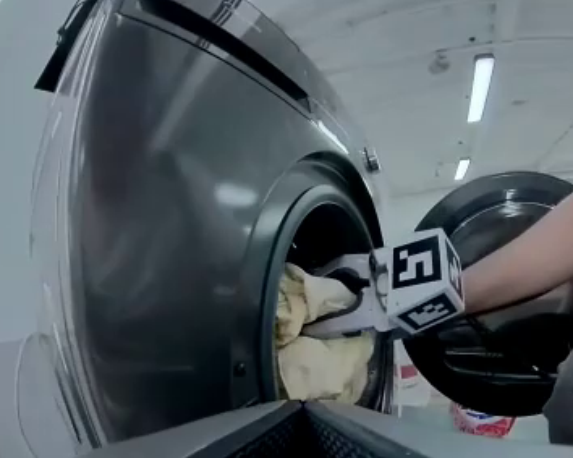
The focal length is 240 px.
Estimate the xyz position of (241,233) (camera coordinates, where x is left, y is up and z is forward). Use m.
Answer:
(0.029, -0.003, 0.161)

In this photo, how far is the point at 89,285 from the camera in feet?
0.285

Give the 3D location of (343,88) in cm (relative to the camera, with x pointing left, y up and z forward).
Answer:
(-77.4, 204.4, 333.2)

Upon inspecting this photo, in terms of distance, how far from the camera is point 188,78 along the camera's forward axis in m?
0.150

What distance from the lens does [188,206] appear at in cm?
13.4

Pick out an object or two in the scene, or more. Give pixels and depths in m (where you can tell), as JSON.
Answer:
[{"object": "small red-and-white container", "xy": [484, 423]}, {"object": "washing machine", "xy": [167, 188], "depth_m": 0.126}]

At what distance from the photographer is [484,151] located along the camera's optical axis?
13.231 feet

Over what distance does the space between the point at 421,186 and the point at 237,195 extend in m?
5.949

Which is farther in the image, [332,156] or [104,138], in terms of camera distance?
[332,156]

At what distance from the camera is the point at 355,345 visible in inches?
10.12

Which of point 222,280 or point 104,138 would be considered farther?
point 222,280

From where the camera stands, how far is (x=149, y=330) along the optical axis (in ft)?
0.336

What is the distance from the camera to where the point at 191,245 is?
0.429 ft

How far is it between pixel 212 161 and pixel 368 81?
149.90 inches

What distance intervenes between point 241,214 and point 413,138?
481.5 centimetres

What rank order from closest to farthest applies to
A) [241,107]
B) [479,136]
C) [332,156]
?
[241,107]
[332,156]
[479,136]

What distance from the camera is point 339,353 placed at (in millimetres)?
246

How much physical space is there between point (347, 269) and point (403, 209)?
529.2 cm
